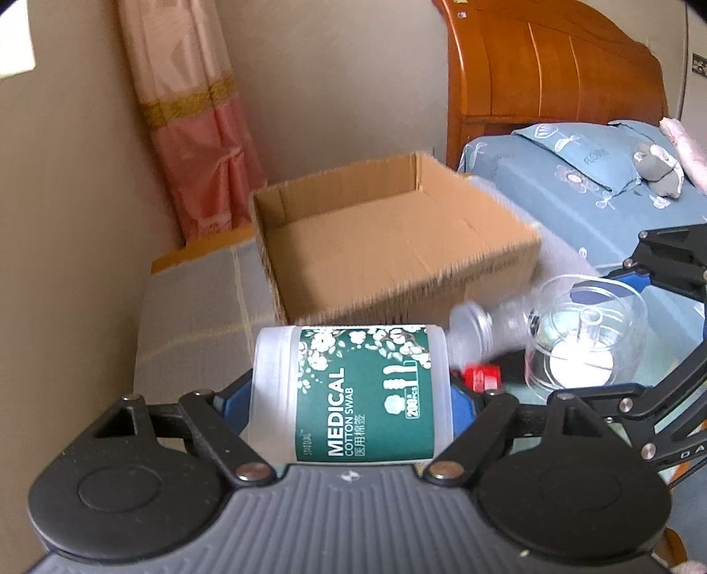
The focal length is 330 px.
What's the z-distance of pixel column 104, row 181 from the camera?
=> 384 mm
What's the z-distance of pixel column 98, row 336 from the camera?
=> 311 mm
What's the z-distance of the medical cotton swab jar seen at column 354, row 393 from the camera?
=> 117 mm
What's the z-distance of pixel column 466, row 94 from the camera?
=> 841 mm
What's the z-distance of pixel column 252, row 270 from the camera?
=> 390 mm
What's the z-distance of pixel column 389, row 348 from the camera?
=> 120 mm
